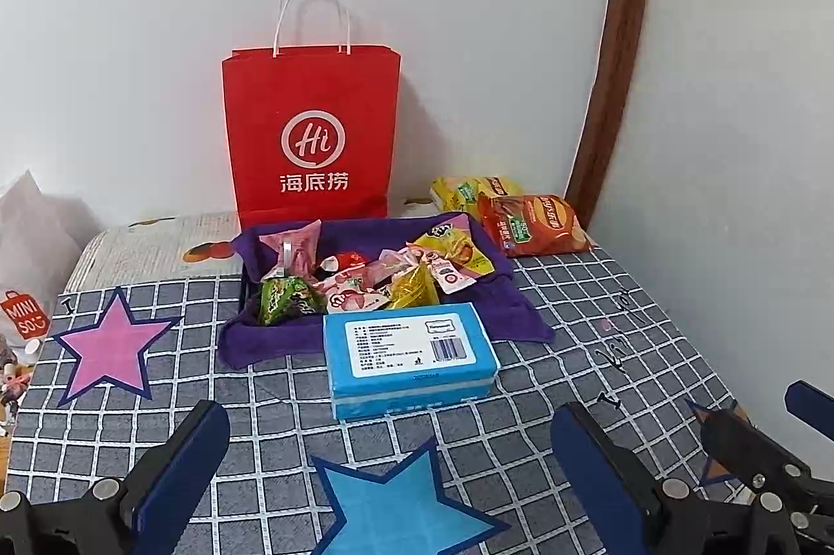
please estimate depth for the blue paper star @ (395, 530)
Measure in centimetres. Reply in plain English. The camera is separated from the blue paper star @ (395, 530) by 28.1 centimetres.
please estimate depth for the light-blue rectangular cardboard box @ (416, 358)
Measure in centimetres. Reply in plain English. The camera is separated from the light-blue rectangular cardboard box @ (416, 358) by 35.5 centimetres.
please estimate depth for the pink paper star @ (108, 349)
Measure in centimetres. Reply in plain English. The camera is separated from the pink paper star @ (108, 349) by 38.2 centimetres.
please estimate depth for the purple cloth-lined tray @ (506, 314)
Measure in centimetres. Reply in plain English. The camera is separated from the purple cloth-lined tray @ (506, 314) by 44.5 centimetres.
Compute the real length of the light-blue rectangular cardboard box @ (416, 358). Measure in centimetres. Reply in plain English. The physical length of the light-blue rectangular cardboard box @ (416, 358) comes to roughly 15.7 centimetres.
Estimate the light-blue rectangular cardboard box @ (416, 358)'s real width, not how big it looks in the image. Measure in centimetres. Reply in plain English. The real-world width of the light-blue rectangular cardboard box @ (416, 358) is close to 9.8 centimetres.
